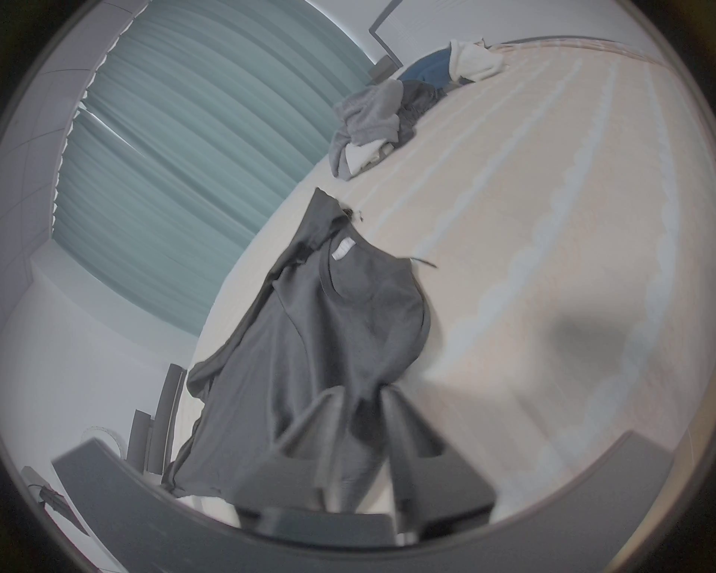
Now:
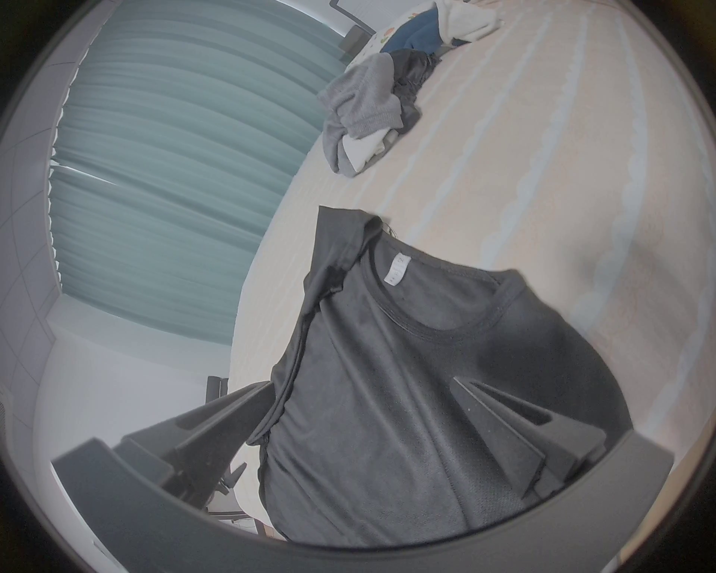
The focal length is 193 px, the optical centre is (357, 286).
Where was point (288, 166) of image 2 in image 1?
[295, 173]
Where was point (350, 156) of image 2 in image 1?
[349, 160]
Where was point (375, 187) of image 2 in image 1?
[363, 187]
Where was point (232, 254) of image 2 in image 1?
[223, 245]
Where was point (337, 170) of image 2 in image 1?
[336, 174]
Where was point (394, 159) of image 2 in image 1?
[384, 167]
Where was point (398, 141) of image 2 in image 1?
[391, 153]
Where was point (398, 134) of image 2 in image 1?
[393, 148]
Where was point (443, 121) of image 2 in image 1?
[430, 139]
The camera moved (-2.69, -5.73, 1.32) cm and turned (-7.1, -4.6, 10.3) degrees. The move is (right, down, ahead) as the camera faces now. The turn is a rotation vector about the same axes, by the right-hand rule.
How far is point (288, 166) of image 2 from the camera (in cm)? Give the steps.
Match in image 1: (295, 173)
Lens distortion: too large to triangulate
Depth: about 125.4 cm
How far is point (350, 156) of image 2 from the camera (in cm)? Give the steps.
Match in image 1: (349, 160)
Lens distortion: too large to triangulate
Depth: about 29.7 cm
